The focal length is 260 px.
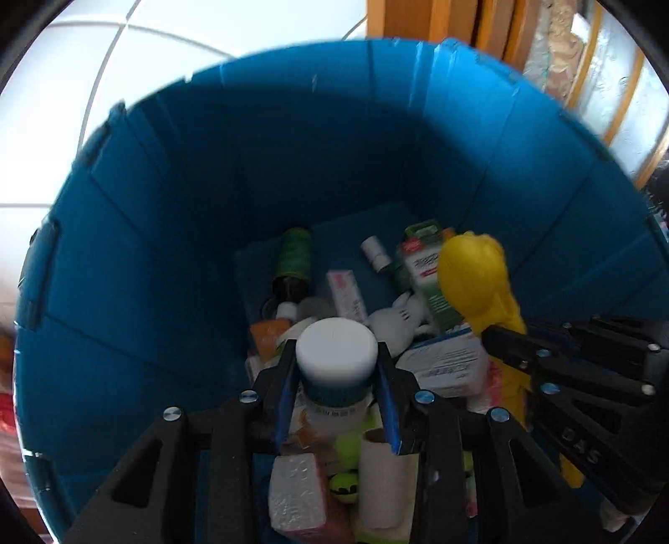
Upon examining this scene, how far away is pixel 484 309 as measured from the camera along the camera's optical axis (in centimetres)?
13.6

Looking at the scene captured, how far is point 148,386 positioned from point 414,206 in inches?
16.83

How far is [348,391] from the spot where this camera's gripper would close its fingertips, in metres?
0.034

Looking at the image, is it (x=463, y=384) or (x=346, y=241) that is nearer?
(x=463, y=384)

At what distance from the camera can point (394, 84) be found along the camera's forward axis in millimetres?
242

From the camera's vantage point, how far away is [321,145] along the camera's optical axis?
293 millimetres

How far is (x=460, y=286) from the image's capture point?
0.474ft

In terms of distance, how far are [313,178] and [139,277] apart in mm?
258

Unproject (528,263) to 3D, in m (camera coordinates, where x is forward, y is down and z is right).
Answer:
(0.217, -0.021, 0.208)

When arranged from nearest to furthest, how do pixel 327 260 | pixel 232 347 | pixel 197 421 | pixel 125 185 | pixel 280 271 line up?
pixel 197 421 < pixel 125 185 < pixel 232 347 < pixel 280 271 < pixel 327 260

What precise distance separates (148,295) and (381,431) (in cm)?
22.2

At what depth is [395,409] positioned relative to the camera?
76mm

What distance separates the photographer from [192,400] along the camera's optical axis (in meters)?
0.160

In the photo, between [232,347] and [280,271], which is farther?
[280,271]

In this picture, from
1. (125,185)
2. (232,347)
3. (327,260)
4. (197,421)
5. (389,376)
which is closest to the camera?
(197,421)

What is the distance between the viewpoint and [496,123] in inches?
7.46

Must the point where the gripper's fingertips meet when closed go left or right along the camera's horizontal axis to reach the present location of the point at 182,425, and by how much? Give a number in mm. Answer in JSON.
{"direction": "left", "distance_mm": 47}

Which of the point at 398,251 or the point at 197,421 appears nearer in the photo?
the point at 197,421

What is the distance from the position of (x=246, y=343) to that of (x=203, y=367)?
122 mm

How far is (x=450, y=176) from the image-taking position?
0.976 ft

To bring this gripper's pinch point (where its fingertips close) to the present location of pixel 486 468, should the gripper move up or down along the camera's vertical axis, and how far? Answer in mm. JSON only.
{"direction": "down", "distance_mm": 20}

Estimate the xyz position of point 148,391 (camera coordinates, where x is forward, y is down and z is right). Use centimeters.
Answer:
(11.7, 6.7, -11.4)

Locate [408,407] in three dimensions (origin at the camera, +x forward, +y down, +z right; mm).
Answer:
(76, 41, 25)

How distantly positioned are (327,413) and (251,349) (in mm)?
196

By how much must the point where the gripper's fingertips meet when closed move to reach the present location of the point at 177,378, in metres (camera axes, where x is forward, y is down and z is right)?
(0.023, 0.035, -0.114)

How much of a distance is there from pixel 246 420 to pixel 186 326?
0.532 ft

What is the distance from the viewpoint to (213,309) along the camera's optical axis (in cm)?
26.0
